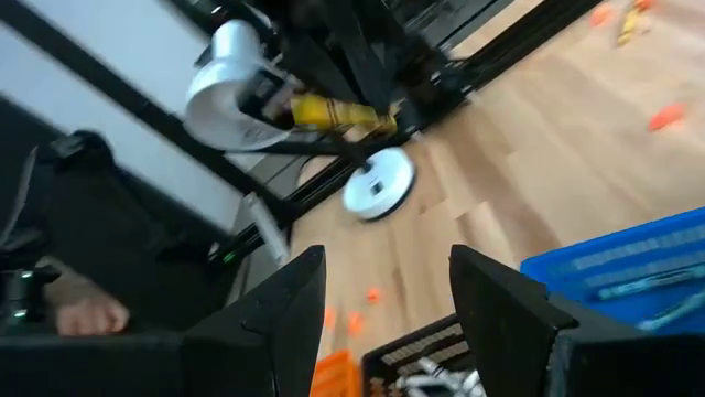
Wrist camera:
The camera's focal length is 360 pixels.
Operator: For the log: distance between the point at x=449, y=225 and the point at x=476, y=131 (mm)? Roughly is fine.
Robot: Roughly 157mm.
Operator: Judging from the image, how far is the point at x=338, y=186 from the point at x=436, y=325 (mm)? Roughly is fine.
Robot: Roughly 406mm.
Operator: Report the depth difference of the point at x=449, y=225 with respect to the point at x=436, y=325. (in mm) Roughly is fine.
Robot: Roughly 132mm.
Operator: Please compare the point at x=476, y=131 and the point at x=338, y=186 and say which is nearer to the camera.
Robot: The point at x=476, y=131.
